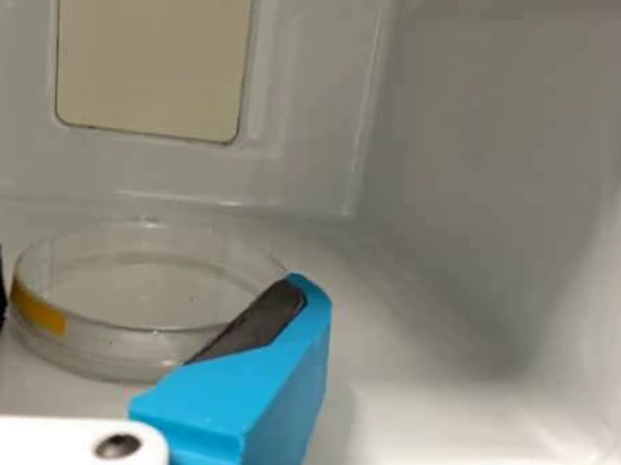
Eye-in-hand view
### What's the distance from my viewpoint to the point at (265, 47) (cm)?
Around 32.6 centimeters.

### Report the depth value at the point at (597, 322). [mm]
Around 183 millimeters.

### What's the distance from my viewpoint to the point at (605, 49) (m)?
Around 0.188 meters.

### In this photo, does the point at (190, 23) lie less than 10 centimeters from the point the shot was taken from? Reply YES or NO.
NO.

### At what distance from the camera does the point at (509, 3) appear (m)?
Around 0.239 meters.

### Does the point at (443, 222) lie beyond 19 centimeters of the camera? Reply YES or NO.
YES.

